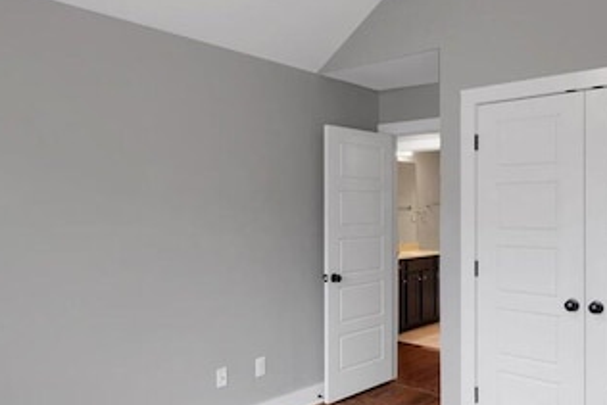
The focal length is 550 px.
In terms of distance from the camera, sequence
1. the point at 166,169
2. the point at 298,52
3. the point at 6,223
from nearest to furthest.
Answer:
the point at 6,223 → the point at 166,169 → the point at 298,52

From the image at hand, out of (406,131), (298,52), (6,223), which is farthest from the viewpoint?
(406,131)

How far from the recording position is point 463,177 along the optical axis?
10.4 ft

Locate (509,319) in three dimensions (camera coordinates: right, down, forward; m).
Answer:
(1.19, 0.67, 3.03)

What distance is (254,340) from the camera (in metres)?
3.72

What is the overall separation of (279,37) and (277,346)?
6.96ft

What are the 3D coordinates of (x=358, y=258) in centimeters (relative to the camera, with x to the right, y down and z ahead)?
(43, 43, 418)

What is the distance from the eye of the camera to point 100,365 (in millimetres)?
2987

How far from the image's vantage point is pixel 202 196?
3453 mm

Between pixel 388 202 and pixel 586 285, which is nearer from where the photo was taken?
pixel 586 285

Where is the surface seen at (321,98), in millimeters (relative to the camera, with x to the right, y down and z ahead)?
(154, -791, 4209)

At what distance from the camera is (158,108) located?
3253 mm

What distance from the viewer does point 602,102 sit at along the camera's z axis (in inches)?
106

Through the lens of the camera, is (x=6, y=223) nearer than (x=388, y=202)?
Yes

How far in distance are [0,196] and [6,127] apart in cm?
33

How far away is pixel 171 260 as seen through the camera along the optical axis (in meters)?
3.29

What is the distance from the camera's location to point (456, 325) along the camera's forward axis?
325cm

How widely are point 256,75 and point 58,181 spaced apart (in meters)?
1.49

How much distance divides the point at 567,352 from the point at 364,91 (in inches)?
104

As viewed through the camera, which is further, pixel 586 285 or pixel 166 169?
pixel 166 169

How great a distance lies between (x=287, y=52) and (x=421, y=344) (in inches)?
135

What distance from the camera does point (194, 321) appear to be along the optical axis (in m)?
3.40

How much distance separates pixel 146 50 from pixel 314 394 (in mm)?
2631
